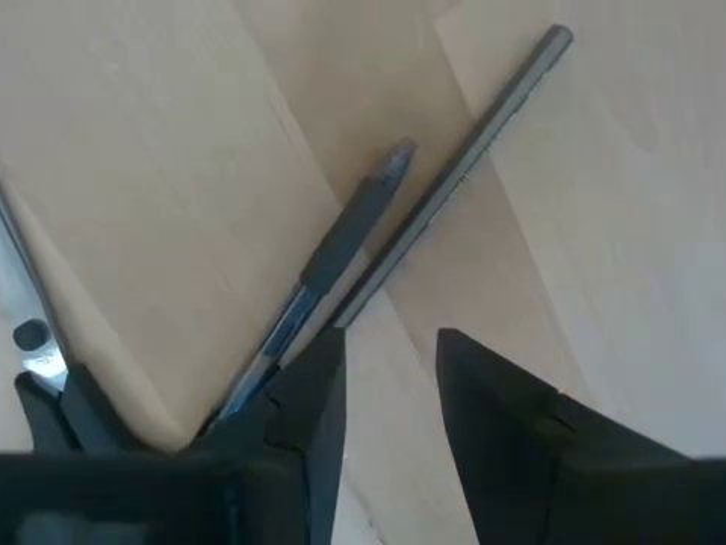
Operator: Where along the depth axis is the thin grey rod seen at <466, 152>, counting from the camera?
A. 15.1 cm
B. 7.4 cm
Robot: A.
Operator: Where along the depth axis is the dark pen seen at <351, 249>, counting from the camera?
A. 15.8 cm
B. 32.0 cm
C. 45.4 cm
D. 22.5 cm
Robot: A.
Operator: Where along the depth axis is the surface at <70, 162>, counting from the camera?
A. 15.3 cm
B. 7.0 cm
Robot: A.
